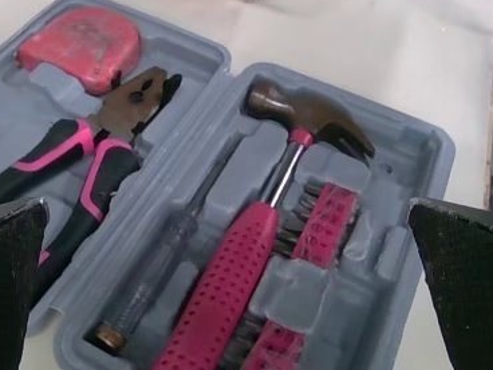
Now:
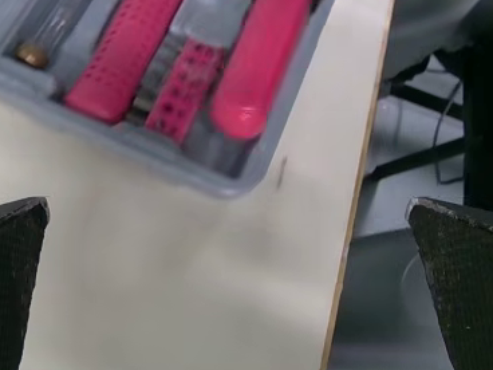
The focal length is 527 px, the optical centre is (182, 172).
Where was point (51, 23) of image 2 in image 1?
[132, 301]
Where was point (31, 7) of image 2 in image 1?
[114, 285]
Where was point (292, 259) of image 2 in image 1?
out of view
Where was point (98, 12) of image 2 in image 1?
[178, 287]
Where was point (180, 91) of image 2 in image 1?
out of view
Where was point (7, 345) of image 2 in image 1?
on the gripper
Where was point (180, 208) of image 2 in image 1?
out of view
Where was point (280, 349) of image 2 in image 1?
out of view
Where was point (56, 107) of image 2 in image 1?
out of view
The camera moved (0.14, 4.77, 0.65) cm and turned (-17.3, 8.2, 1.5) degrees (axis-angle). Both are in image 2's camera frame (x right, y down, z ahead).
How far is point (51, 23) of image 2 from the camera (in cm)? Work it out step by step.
Same point in image 1: (132, 301)
Lens distortion: small
Corrected for the turn = (132, 301) rotated by (17.3, -8.2, -1.5) degrees = (58, 142)
Parallax in y = 142 - 23 = 119 px
Pixels from centre = 142 - 172 = -30 px
Depth = (focal length * move down - pixels from centre * move ahead) / parallax = (527 * 4.77 - (-30) * 0.65) / 119 = (2513.79 - (-19.5)) / 119 = 2533.29 / 119 = 21.3 cm
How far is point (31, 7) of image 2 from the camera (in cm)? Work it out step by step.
Same point in image 1: (114, 285)
Lens distortion: small
Corrected for the turn = (114, 285) rotated by (17.3, -8.2, -1.5) degrees = (38, 127)
Parallax in y = 127 - 7 = 120 px
Pixels from centre = 127 - 172 = -45 px
Depth = (focal length * move down - pixels from centre * move ahead) / parallax = (527 * 4.77 - (-45) * 0.65) / 120 = (2513.79 - (-29.25)) / 120 = 2543.04 / 120 = 21.2 cm
